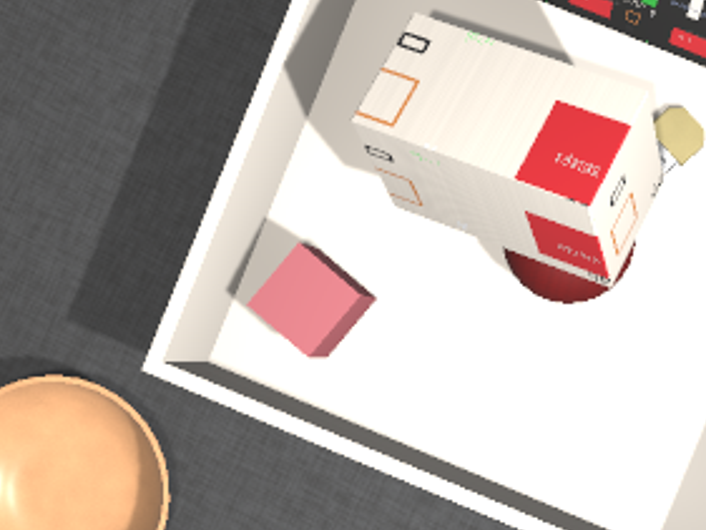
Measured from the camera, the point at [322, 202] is 83.2 cm away.
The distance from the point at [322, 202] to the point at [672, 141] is 18.6 cm.
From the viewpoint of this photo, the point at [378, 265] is 82.4 cm away.
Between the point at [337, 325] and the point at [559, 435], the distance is 12.8 cm.
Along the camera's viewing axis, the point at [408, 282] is 82.0 cm out.
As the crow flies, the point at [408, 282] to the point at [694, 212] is 15.4 cm.
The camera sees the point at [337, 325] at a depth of 79.0 cm.
